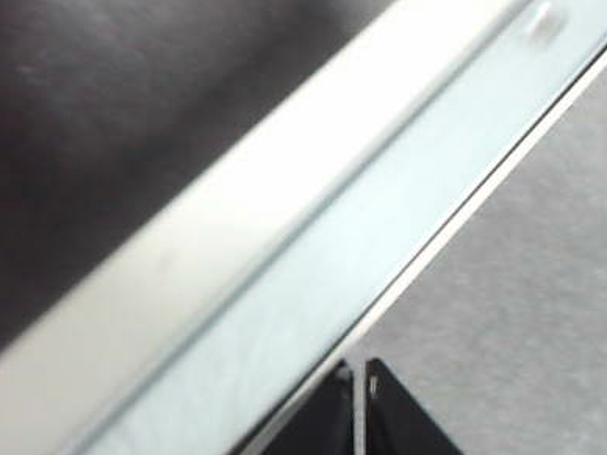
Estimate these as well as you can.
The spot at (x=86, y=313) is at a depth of 16 cm.
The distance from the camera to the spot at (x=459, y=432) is 22 cm.
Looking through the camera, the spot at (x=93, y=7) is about 22 cm away.
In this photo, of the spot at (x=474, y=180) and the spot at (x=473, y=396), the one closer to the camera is the spot at (x=474, y=180).
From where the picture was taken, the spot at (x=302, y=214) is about 15 cm away.
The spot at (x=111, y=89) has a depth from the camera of 21 cm.
